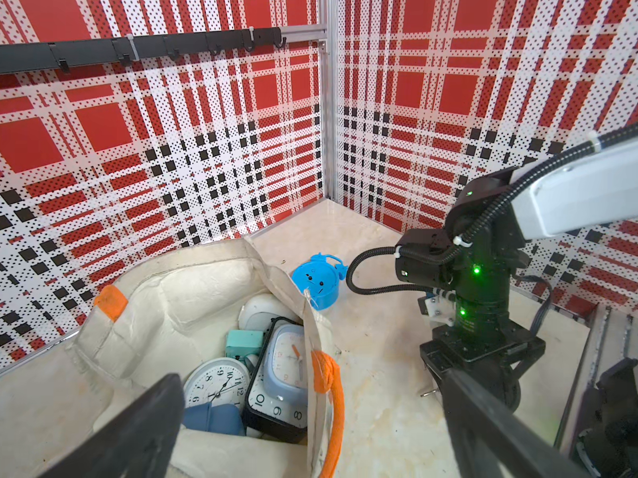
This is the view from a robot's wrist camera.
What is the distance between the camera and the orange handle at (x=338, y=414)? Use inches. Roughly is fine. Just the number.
11
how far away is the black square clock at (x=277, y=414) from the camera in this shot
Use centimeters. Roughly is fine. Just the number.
35
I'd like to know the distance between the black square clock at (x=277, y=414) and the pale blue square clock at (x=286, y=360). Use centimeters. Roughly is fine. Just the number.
6
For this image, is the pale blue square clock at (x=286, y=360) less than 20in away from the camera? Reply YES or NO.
YES.
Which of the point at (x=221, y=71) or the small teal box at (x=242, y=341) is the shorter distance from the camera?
small teal box at (x=242, y=341)
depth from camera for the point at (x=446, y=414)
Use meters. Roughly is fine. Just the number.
0.10
